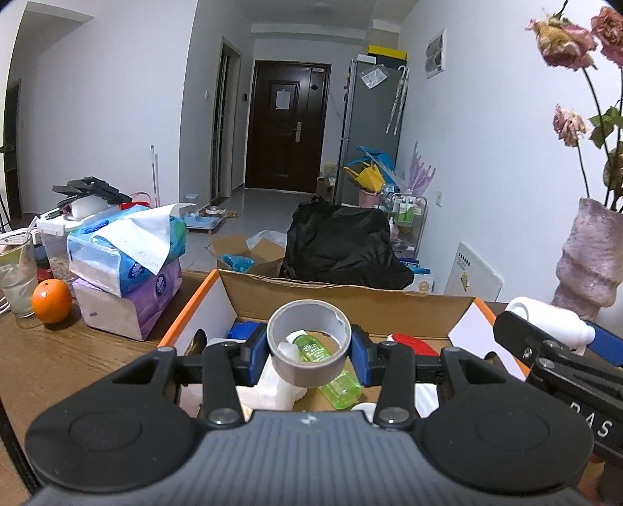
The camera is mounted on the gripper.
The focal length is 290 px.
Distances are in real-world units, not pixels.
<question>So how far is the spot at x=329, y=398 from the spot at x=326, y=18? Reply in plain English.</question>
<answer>Best guess: 14.4 feet.</answer>
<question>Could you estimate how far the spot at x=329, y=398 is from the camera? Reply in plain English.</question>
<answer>0.8 feet.</answer>
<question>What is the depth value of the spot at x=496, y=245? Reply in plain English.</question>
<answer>It's about 3.2 feet away.</answer>
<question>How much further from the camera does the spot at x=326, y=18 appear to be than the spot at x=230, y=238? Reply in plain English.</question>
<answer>Estimated 3.6 feet.</answer>
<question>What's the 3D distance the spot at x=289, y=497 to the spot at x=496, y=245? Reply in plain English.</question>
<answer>Just about 4.0 feet.</answer>
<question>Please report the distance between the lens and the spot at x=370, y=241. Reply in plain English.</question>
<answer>Looks like 4.5 feet.</answer>
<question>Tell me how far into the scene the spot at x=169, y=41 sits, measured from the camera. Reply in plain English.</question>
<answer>5.8 feet or so.</answer>
